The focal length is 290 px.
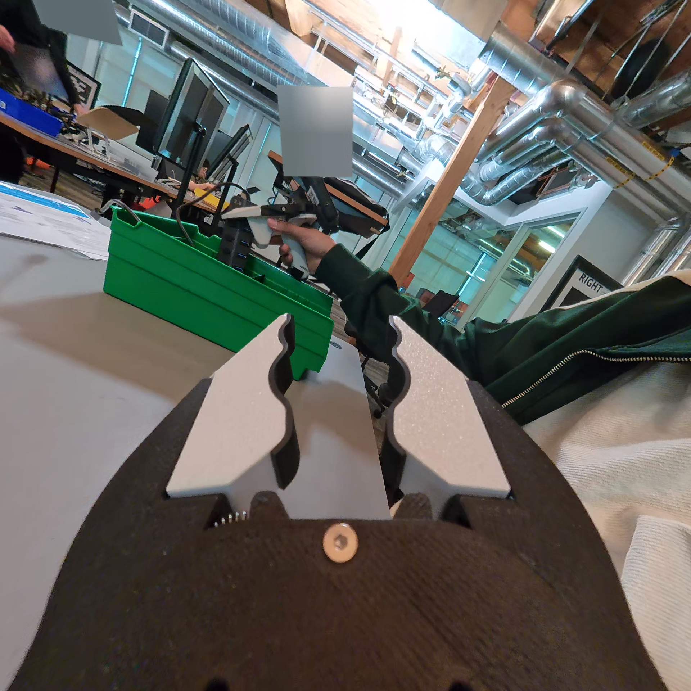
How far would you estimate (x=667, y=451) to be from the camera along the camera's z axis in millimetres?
222

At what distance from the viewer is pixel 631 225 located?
8.447ft

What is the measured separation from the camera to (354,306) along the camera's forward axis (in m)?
0.486

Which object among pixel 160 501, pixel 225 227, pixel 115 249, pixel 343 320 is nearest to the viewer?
pixel 160 501

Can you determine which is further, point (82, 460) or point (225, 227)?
point (225, 227)

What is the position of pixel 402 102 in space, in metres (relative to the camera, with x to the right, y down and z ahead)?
(0.754, -3.218, 3.831)

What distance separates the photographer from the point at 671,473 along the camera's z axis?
0.704ft

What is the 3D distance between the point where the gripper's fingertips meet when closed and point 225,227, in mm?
426

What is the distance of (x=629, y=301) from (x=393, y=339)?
0.335 metres

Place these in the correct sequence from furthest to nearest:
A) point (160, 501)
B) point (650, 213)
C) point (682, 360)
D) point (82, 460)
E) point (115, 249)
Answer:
point (650, 213), point (115, 249), point (682, 360), point (82, 460), point (160, 501)

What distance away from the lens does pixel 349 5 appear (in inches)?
132.17

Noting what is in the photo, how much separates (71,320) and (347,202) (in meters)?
1.598

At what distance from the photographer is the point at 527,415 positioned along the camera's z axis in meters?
0.354

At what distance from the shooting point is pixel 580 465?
0.270 metres

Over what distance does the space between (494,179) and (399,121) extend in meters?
1.539

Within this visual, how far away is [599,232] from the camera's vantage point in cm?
261.1

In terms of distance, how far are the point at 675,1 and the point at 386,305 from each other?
11.013ft

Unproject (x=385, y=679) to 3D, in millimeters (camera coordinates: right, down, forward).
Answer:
(5, 43, 37)

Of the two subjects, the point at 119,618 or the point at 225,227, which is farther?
the point at 225,227

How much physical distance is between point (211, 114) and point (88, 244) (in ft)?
3.228

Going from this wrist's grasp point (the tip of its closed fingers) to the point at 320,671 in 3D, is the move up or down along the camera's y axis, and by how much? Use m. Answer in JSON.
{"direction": "down", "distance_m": 0.057}

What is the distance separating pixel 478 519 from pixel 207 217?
14.741 ft

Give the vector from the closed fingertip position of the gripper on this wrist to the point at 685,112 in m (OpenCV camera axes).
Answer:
(2.516, -1.708, 1.993)

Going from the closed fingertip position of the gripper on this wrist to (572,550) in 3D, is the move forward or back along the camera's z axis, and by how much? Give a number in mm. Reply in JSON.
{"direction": "back", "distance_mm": 100}

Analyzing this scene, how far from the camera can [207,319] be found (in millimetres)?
367

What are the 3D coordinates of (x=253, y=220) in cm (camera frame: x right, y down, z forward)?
(-15.1, -20.4, 47.4)

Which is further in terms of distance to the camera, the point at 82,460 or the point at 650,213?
the point at 650,213
